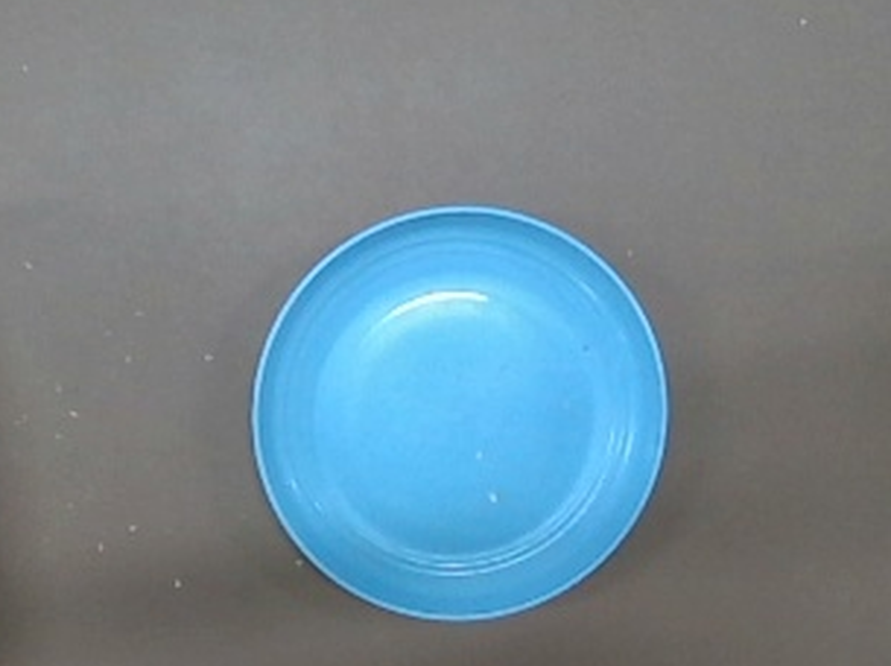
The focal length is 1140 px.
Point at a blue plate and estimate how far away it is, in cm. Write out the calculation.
Pixel: (463, 378)
Endpoints: (255, 413), (664, 413)
Apparent size = 664 - 255 = 409 px
True size ~ 19.7 cm
Distance = focal length * true size / apparent size = 1140 * 19.7 / 409 = 54.9 cm
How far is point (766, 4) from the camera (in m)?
0.535
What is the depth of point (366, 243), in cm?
53.1
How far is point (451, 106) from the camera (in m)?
0.540
